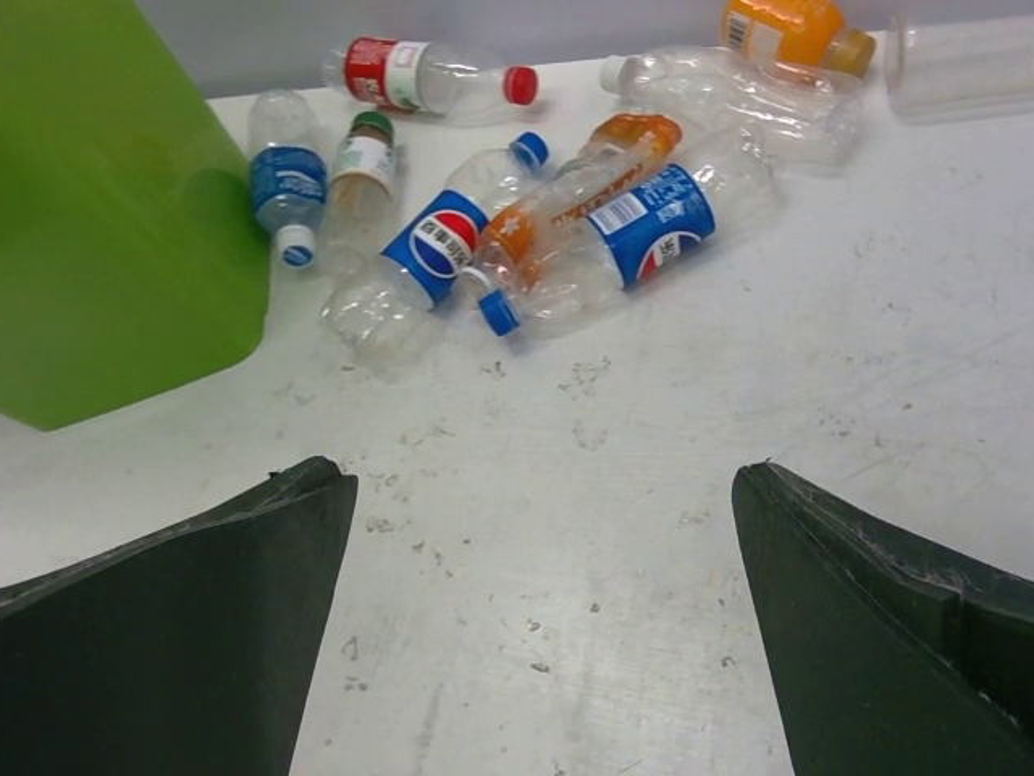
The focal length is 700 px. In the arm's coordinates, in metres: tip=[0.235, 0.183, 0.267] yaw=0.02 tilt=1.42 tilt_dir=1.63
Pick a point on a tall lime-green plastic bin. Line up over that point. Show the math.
Tall lime-green plastic bin: pixel (71, 259)
Going straight down, the gripper lands at: (679, 673)
Error right in the picture ≈ -0.355 m
Error up in the picture ≈ 0.247 m
Picture right, in the arm's axes = (cos(yaw), sin(yaw)) = (cos(0.02), sin(0.02)) = (1.000, 0.020)
Picture up, in the arm's axes = (-sin(yaw), cos(yaw)) = (-0.020, 1.000)
Move = error right * picture right + error up * picture up = -0.355 * (1.000, 0.020) + 0.247 * (-0.020, 1.000) = (-0.360, 0.240) m
Goal = tip + move = (0.235, 0.183) + (-0.360, 0.240) = (-0.125, 0.423) m
Distance to move = sqrt((-0.360)^2 + 0.240^2) = 0.433 m
Already lined up (within 0.02 m)? 0.433 >= 0.02, so no
